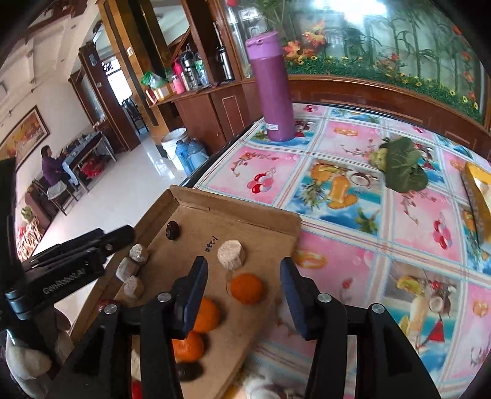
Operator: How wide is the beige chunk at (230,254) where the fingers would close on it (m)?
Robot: 0.028 meters.
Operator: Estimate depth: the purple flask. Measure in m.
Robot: 0.226 meters.
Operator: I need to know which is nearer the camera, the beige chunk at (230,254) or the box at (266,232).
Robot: The beige chunk.
